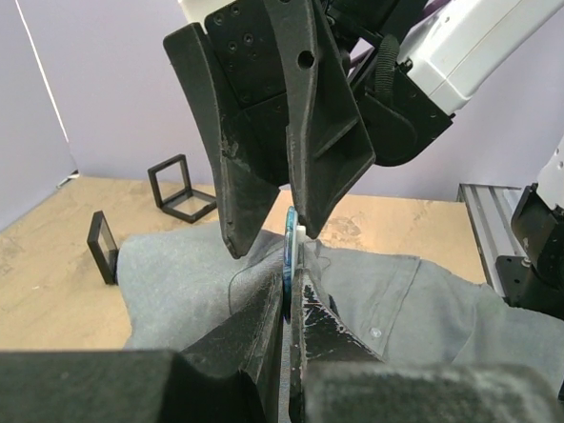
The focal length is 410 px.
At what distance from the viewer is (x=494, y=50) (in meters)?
0.264

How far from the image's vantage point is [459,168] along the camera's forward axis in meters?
0.664

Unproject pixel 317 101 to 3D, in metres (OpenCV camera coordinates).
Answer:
(0.017, -0.051, 0.189)

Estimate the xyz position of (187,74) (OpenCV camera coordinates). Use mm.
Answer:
(-47, -68, 208)

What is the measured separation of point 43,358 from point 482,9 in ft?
0.978

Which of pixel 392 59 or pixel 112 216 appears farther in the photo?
pixel 112 216

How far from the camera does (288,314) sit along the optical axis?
0.109 meters

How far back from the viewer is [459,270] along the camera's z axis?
514 mm

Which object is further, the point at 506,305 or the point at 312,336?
the point at 506,305

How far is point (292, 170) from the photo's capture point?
0.553 feet

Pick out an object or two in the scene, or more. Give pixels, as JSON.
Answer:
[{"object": "brooch", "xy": [288, 249]}]

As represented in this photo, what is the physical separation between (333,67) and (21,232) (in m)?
0.628

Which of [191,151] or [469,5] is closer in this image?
[469,5]

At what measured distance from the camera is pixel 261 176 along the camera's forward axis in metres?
0.217

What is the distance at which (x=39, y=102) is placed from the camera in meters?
0.744

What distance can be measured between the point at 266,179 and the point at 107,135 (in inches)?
25.75

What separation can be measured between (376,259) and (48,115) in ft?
2.095

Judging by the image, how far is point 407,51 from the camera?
278 mm
